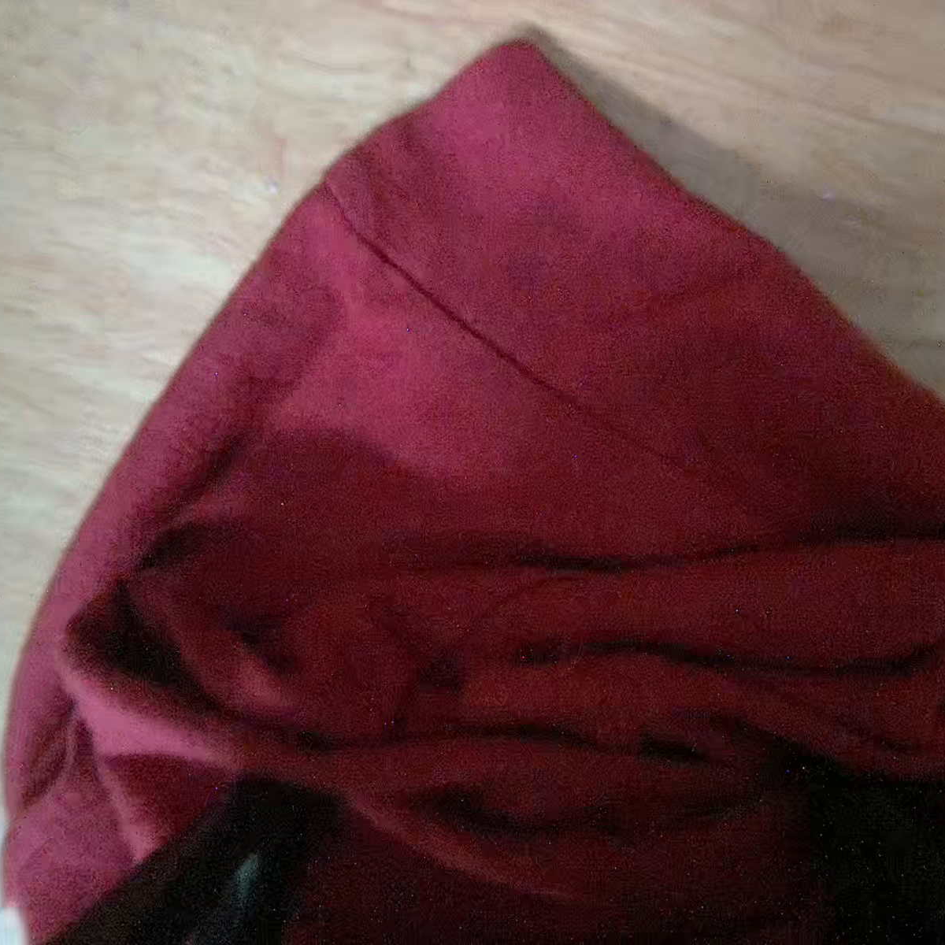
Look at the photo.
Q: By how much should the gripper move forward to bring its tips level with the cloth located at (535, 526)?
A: 25 mm
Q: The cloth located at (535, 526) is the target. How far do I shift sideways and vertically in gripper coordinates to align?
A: 1 mm right / 31 mm up
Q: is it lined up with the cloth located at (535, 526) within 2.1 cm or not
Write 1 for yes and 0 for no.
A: 0
